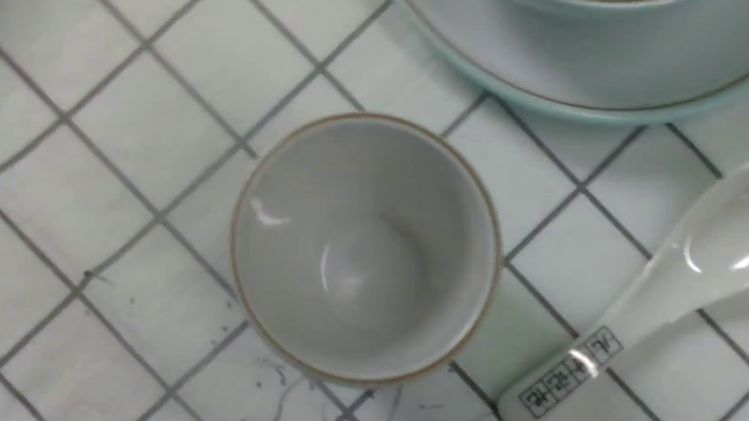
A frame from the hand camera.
Operator: Ignore everything else; how wide is the bowl at column 366, row 239? Tell me briefly.
Robot: About 2.9 in across.
Operator: Taking depth into account, what's the distance between the plate at column 636, row 68 and the bowl at column 366, row 239? Tell me briefly.
Robot: Roughly 4.6 in.
